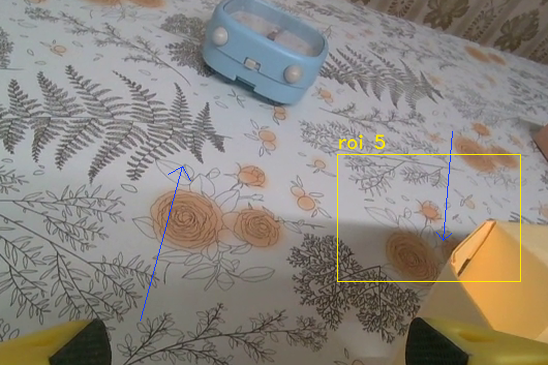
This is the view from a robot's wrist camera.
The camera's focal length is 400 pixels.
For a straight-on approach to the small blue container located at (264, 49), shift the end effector 6 mm to the right and 38 mm up.
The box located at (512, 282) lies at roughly 140 mm from the camera.
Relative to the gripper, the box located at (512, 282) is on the right.
